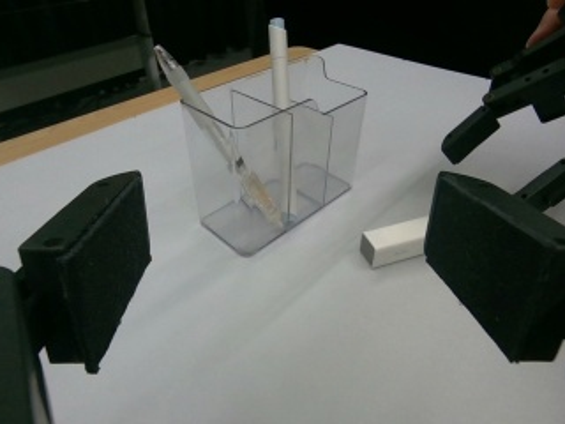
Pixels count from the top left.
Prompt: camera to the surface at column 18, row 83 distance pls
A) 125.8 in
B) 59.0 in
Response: B

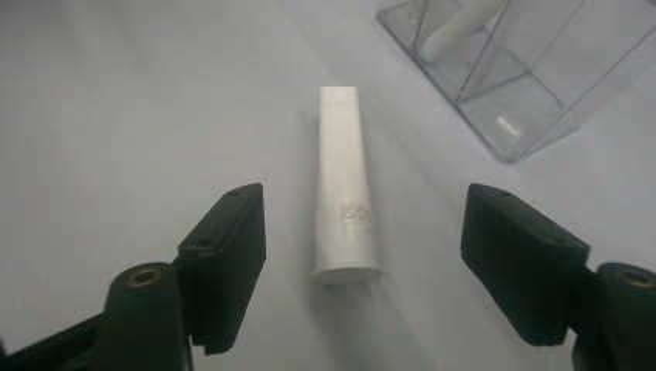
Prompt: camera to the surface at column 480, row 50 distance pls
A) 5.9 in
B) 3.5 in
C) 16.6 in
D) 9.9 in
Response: A

